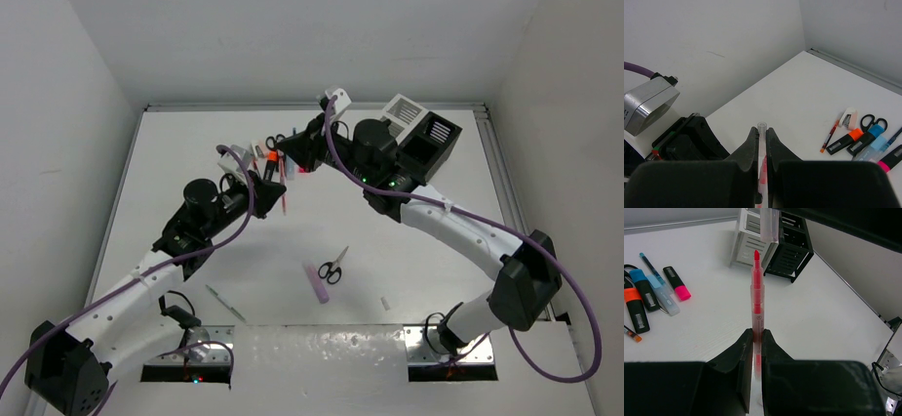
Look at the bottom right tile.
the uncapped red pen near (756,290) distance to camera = 0.116 meters
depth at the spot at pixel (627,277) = 0.380 meters
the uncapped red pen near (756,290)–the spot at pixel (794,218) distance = 0.550 meters
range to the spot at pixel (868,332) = 0.575 meters
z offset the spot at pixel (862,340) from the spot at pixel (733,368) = 0.482 meters
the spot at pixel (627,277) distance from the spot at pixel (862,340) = 0.673 meters
